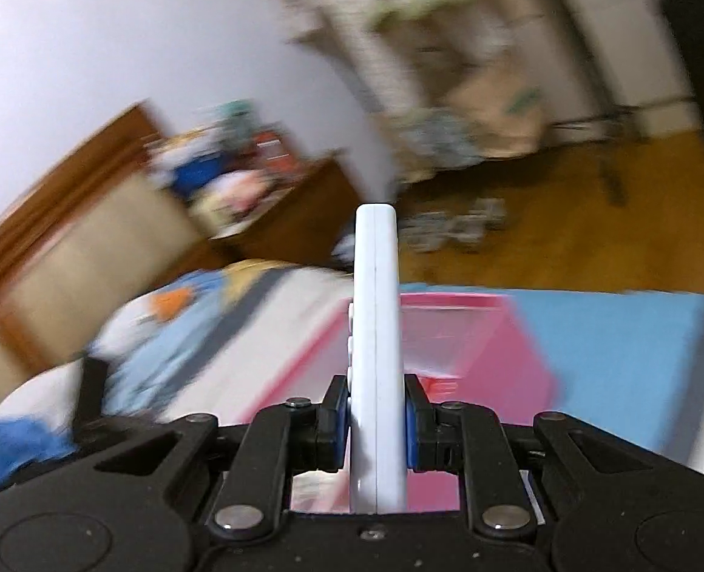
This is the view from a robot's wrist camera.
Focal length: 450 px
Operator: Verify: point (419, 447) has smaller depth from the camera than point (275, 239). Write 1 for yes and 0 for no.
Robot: 1
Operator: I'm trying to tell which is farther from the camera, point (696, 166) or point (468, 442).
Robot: point (696, 166)
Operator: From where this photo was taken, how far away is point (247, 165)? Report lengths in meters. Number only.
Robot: 1.39
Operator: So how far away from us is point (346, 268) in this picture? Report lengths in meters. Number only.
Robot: 1.25
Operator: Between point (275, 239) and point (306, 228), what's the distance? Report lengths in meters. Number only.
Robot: 0.10
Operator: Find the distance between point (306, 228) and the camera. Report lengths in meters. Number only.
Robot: 1.31
